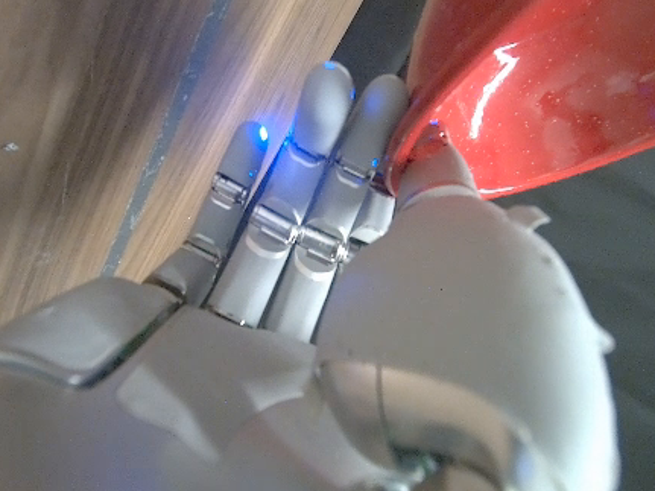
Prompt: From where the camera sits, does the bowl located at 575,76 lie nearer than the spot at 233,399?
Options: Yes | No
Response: No

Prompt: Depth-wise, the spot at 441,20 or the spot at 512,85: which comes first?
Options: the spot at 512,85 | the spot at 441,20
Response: the spot at 441,20

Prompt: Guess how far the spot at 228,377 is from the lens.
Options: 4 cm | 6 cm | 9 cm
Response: 6 cm

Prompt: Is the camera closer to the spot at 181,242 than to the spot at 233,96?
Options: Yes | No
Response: No

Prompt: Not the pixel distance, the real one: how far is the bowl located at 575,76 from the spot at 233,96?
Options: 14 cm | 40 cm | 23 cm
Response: 23 cm

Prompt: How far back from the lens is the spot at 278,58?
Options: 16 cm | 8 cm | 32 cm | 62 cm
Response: 32 cm

